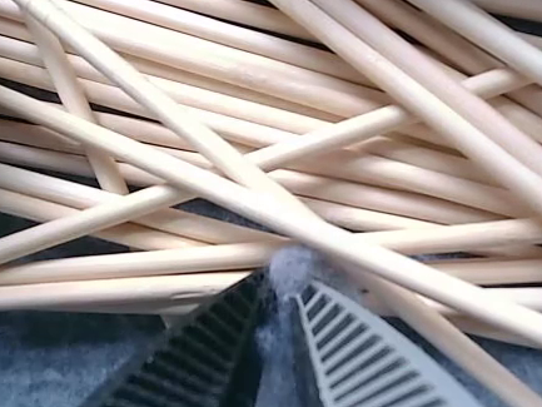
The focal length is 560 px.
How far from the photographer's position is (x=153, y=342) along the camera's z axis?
9.7cm

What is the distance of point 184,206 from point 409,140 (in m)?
0.056

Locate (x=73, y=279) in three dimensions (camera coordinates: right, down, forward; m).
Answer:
(-0.046, 0.018, 0.135)

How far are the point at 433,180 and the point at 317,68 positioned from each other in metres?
0.039

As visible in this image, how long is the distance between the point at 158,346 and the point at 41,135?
0.253 feet

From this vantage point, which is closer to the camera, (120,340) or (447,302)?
(447,302)

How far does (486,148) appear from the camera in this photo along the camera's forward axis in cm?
11.0

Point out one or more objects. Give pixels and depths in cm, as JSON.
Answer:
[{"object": "wooden chopsticks", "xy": [312, 105], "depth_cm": 13.3}]

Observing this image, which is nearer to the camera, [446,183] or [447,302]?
[447,302]

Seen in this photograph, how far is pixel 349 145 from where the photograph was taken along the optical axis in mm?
129

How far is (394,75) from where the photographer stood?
11.7cm

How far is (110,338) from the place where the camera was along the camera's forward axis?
145mm

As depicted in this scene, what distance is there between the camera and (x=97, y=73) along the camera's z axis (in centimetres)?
14.3

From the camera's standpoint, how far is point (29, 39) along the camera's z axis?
0.488 feet

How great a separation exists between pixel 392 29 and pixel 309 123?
0.030 metres

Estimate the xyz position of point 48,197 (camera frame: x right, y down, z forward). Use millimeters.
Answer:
(-53, -2, 137)

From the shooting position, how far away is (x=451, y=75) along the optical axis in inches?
4.95

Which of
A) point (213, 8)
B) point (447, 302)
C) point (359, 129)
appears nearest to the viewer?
point (447, 302)
